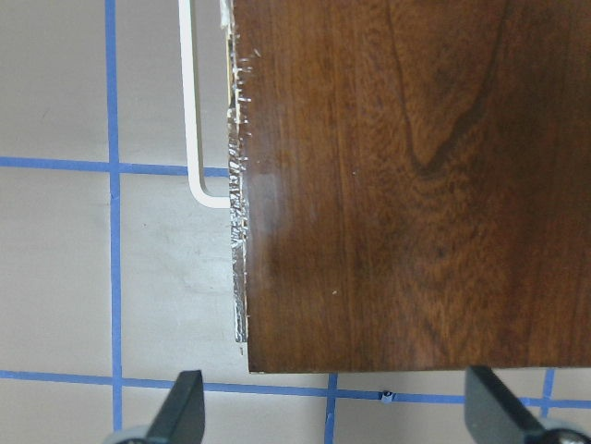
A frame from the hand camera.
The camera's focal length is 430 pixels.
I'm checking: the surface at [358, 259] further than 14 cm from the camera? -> yes
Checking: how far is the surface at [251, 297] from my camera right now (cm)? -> 24.1
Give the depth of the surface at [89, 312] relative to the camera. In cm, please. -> 46.6
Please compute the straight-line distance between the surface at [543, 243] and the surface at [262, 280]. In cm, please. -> 15.7
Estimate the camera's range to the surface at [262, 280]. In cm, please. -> 24.0
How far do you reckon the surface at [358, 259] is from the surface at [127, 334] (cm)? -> 33.5
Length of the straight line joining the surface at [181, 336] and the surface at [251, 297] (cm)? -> 26.3
